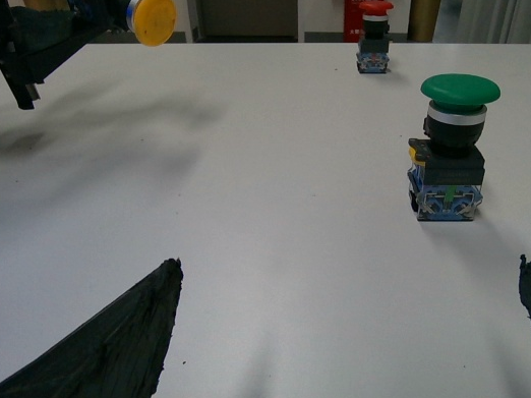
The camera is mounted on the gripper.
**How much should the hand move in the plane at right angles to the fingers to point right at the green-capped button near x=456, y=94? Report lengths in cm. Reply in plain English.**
Aligning the claw with the green-capped button near x=456, y=94 in the end effector's frame takes 6.3 cm to the right and 0.8 cm up.

